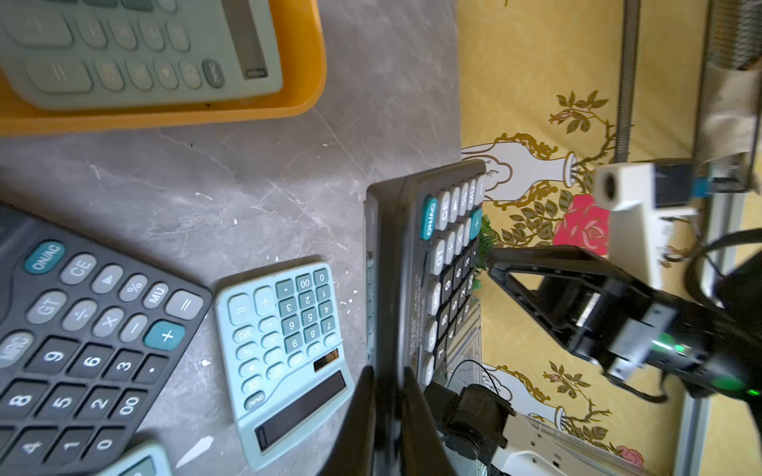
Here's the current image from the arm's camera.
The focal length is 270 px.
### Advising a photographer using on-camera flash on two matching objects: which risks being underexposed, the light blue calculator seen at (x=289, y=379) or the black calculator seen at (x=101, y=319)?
The light blue calculator.

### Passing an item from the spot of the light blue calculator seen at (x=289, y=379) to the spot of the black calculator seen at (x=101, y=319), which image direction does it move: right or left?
Left.

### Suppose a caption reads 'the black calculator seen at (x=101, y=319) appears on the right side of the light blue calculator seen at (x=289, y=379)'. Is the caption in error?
Yes.

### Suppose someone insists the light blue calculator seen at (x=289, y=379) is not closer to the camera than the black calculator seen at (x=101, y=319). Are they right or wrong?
Right.

